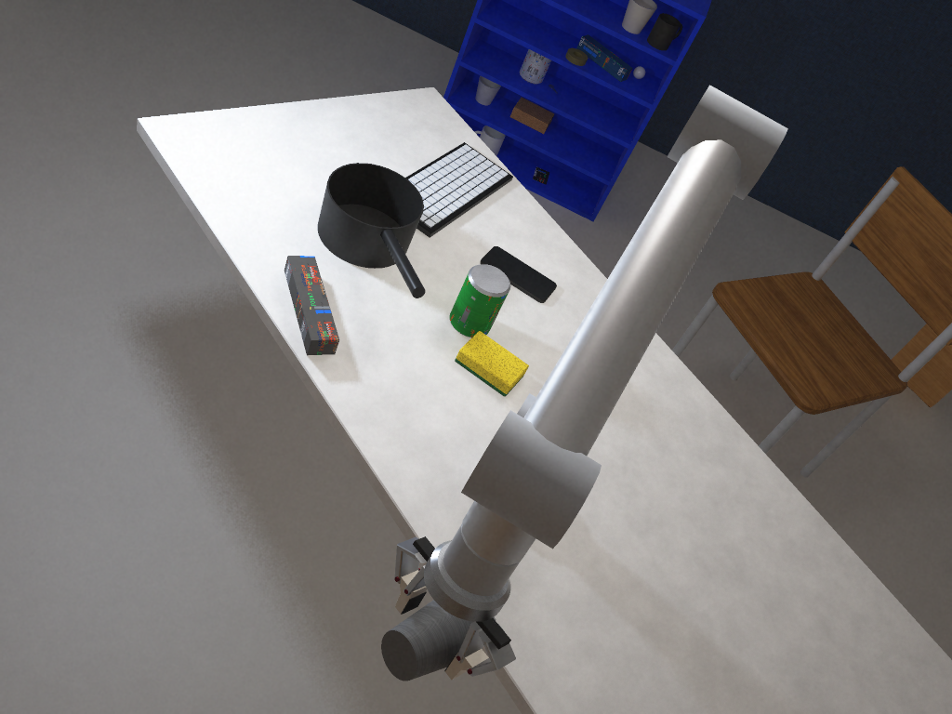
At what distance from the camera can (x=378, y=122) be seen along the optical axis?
1.871 metres

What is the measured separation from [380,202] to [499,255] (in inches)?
9.47

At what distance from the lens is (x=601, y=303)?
77.2 cm

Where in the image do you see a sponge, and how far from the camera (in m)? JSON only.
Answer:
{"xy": [491, 363], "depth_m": 1.475}

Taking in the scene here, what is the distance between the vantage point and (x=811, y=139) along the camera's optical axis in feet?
11.547

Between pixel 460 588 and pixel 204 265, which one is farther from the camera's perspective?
pixel 204 265

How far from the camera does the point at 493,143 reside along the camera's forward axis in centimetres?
323.6

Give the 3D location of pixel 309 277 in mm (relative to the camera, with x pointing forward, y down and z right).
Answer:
(1459, -128, -268)

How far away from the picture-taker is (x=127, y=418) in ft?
6.917

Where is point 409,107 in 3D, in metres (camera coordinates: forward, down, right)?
(1.944, -0.534, -0.142)

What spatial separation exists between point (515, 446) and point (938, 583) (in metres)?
2.405

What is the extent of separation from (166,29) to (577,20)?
142.7 centimetres

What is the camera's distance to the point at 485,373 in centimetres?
146.9

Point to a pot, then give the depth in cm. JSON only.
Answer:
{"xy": [375, 206], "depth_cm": 167.4}

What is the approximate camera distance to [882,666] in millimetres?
1368

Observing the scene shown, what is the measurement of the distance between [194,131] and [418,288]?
587 mm

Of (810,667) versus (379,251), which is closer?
(810,667)

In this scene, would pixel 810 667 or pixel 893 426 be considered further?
pixel 893 426

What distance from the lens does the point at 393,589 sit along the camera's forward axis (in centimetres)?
204.4
